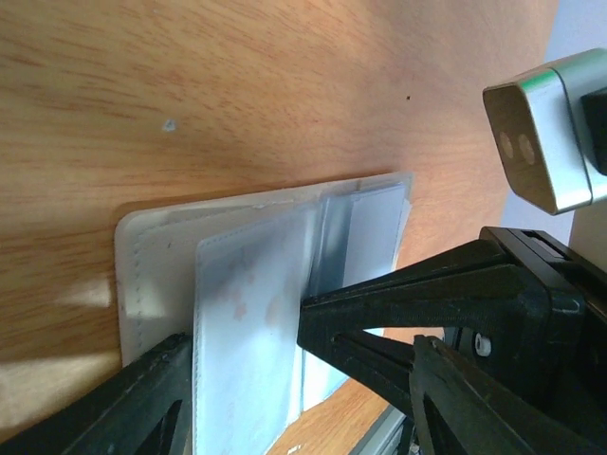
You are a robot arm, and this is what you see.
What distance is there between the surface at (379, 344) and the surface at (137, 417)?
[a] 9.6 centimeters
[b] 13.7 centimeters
a

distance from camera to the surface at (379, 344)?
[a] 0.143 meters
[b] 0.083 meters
a

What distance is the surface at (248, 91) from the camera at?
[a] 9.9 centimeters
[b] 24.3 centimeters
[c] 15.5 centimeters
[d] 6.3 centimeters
a

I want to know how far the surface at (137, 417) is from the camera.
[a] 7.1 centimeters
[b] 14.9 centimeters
a

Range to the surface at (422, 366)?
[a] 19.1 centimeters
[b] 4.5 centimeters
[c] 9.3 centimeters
c

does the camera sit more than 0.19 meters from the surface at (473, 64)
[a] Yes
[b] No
a

